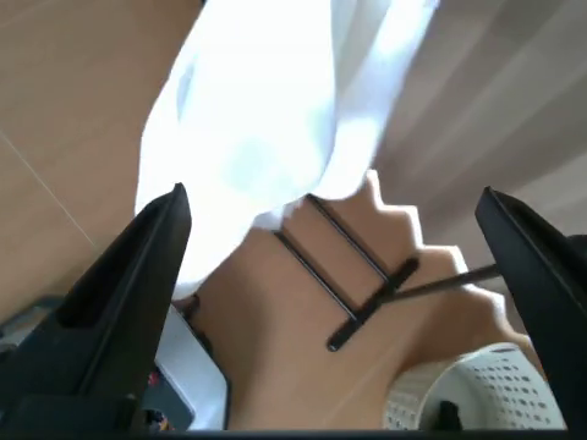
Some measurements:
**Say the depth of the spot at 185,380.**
about 91 cm

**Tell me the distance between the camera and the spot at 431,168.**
about 104 cm

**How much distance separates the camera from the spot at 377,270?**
about 130 cm

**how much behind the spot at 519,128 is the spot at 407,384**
about 32 cm

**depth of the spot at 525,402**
about 102 cm

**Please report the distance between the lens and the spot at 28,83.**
about 132 cm

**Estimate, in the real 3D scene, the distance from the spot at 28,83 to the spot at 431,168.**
about 130 cm

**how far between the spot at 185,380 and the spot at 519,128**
about 90 cm

